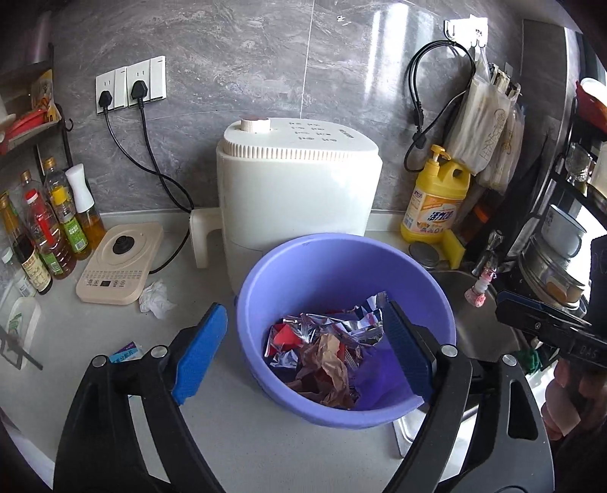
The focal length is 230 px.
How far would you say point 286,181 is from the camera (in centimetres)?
22.1

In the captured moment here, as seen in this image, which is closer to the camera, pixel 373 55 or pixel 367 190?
pixel 367 190

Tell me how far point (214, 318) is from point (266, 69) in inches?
16.08

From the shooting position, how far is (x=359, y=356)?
23.7 cm

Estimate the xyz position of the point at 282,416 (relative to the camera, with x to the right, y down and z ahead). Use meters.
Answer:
(-0.025, 0.217, 0.233)

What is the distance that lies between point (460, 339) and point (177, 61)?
74.0 cm

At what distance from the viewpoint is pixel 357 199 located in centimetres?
25.5

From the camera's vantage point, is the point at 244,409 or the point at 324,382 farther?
the point at 244,409

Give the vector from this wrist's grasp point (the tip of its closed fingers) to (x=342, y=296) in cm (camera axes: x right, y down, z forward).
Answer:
(5.0, 3.3, 16.1)

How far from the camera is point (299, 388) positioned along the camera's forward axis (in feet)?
0.716

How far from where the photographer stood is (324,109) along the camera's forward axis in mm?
385

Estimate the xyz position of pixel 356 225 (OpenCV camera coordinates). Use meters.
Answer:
(0.065, -0.022, 0.281)

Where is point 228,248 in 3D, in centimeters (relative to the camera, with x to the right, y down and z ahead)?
(-9.9, 0.7, 29.9)

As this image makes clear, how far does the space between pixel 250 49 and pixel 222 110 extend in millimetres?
127

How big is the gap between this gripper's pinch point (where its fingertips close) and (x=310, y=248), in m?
0.121

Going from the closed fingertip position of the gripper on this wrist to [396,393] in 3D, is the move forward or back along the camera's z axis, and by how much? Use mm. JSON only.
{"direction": "forward", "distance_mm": 29}

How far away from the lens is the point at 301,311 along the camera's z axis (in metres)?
0.297

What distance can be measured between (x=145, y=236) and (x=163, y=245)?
4.9cm

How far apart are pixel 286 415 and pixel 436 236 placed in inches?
19.86

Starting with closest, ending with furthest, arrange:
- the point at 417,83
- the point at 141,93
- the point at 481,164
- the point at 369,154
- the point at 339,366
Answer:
the point at 339,366 < the point at 369,154 < the point at 141,93 < the point at 417,83 < the point at 481,164

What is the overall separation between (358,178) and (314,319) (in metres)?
0.165

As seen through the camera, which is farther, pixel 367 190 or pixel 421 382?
pixel 367 190

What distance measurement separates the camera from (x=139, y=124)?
0.334 metres

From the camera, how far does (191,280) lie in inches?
15.19

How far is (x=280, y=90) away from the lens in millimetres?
353

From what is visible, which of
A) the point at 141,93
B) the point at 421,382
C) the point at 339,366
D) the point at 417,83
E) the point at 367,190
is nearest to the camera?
the point at 421,382

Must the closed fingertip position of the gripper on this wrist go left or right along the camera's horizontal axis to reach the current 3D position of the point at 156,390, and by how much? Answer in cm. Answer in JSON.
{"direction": "left", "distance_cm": 4.3}
